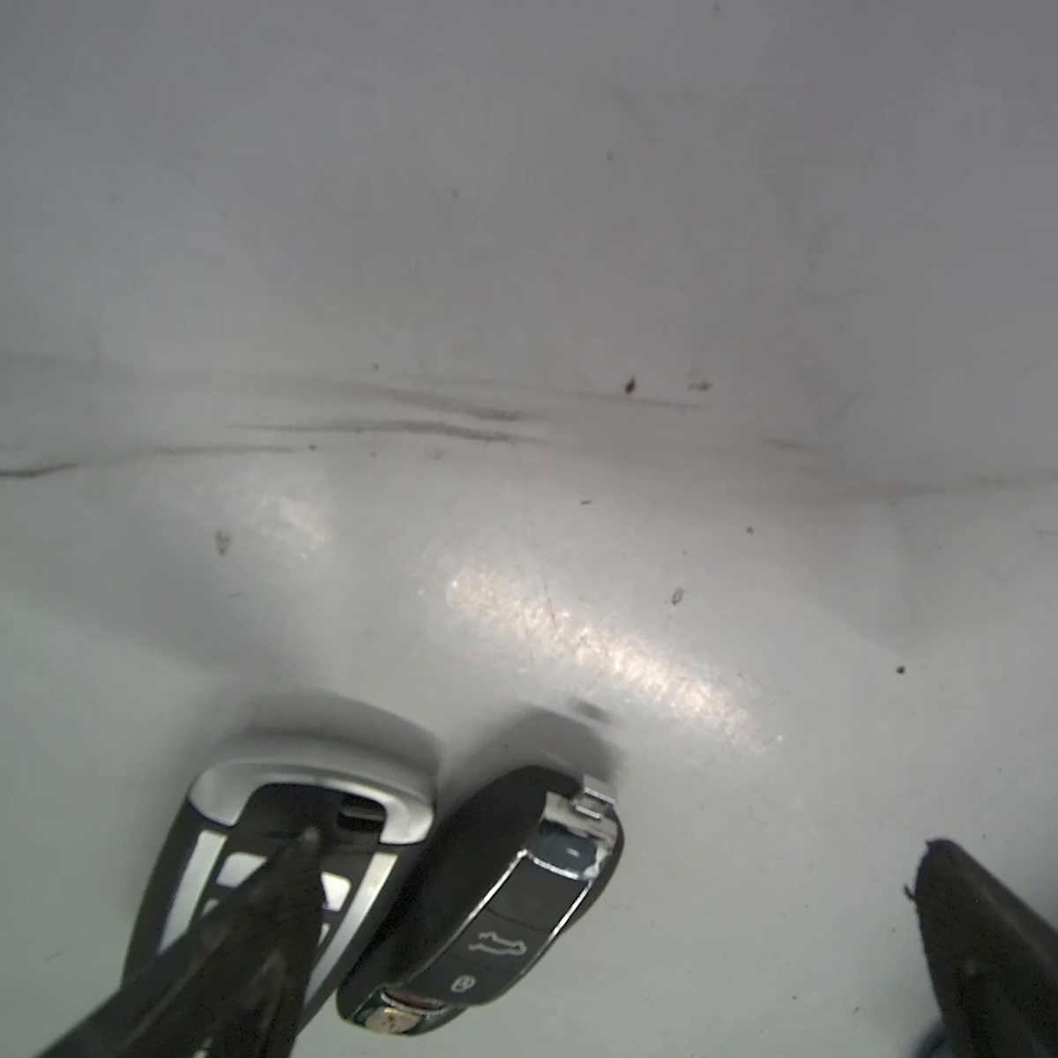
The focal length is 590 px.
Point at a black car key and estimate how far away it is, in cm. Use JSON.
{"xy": [517, 868], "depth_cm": 10.7}
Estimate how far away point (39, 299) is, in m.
0.072
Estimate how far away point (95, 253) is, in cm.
7.1
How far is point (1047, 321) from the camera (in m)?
0.090
